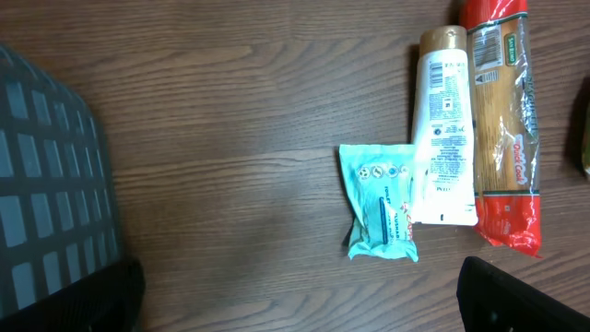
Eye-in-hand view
How far do I shift left or right to line up with the teal packet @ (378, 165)? Round it. right by 9 centimeters
The teal packet — how far ahead of the fingertips along the approach axis? Round it. 22 centimeters
